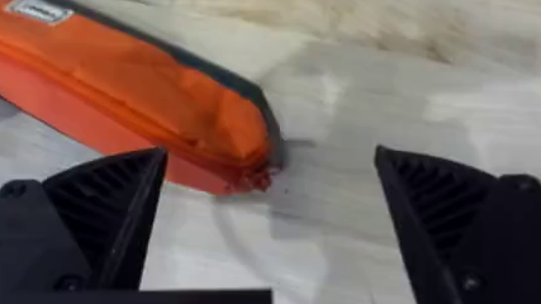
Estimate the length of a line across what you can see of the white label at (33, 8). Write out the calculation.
Actual size ≈ 3.7 cm
Edges: (13, 2), (68, 18)
Size in the image = √((68 - 13)² + (18 - 2)²) = 57 px
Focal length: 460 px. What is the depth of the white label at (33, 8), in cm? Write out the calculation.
Depth = focal length · actual size / size in the image = 460 · 3.7 / 57 = 29.9 cm
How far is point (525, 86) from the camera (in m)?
0.323
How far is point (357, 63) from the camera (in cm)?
33.1
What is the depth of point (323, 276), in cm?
34.3
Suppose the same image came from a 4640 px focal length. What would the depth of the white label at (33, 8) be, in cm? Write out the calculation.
Depth = focal length · actual size / size in the image = 4640 · 3.7 / 57 = 301.2 cm
